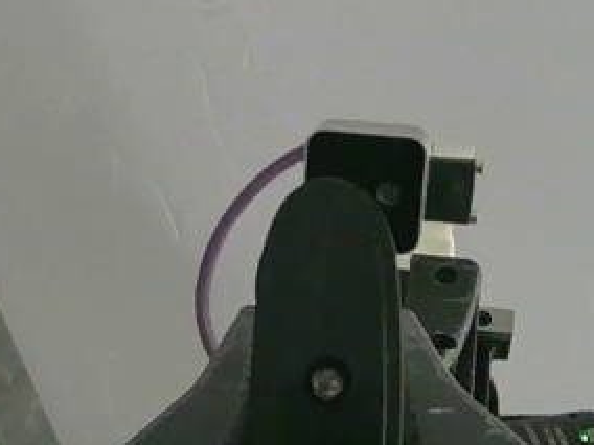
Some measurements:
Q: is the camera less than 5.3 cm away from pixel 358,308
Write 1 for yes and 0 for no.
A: 0
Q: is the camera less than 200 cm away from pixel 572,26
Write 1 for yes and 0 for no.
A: 1
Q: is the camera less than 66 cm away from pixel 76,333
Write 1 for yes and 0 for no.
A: 0
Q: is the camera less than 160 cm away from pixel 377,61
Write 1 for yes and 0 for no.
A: 1
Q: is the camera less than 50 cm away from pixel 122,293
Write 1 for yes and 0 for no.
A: 0
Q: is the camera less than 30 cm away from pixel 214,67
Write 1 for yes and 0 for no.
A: 0
